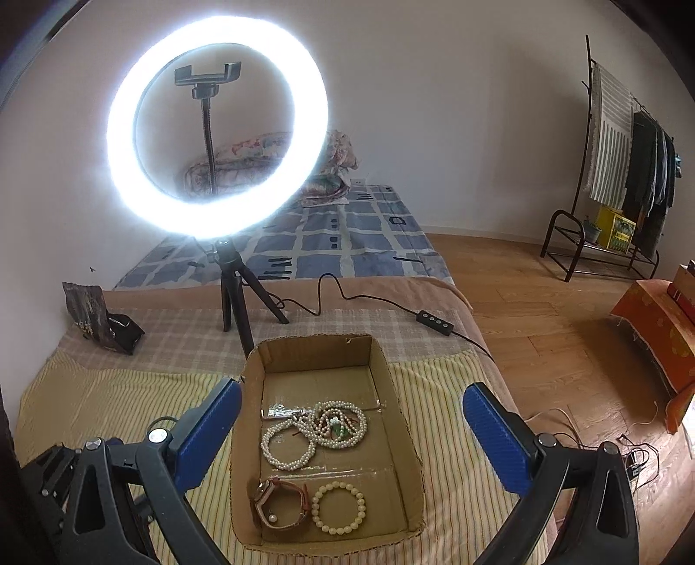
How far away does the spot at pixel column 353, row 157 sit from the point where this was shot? 97.1 cm
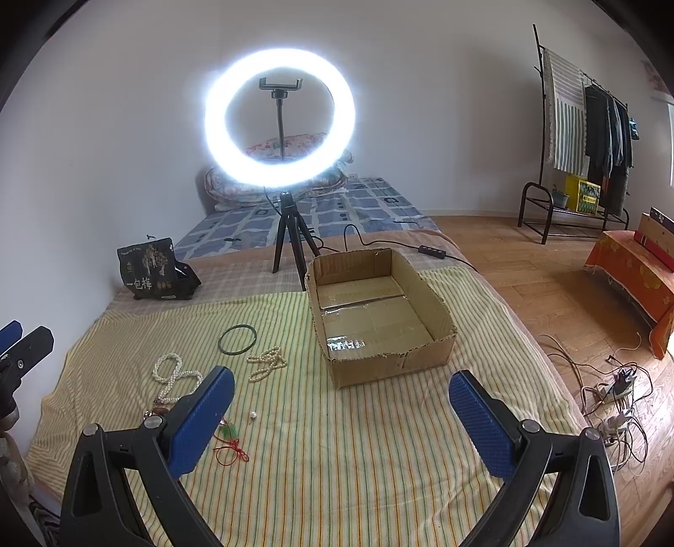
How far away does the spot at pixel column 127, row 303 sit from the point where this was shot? 53.0 cm
